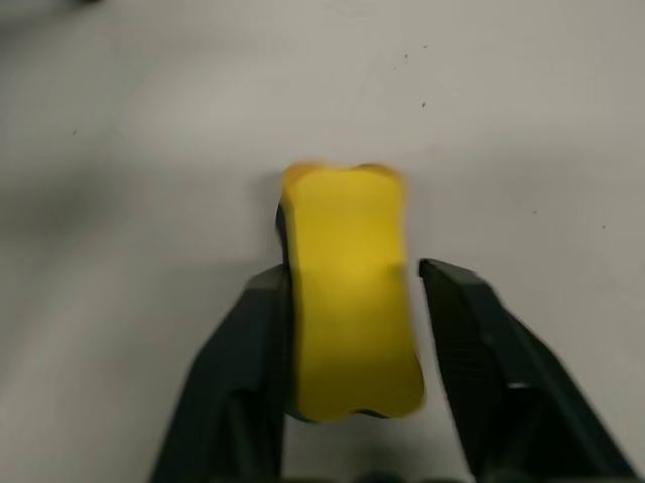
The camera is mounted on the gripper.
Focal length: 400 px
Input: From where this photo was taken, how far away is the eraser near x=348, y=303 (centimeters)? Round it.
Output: Around 9 centimeters.
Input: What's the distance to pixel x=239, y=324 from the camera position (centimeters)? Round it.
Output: I'd estimate 7 centimeters.
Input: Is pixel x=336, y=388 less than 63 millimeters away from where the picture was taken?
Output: no
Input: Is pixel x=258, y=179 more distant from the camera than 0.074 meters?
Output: yes
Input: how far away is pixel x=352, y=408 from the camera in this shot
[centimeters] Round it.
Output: About 9 centimeters.
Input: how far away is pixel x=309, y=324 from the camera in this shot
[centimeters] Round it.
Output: Roughly 9 centimeters.
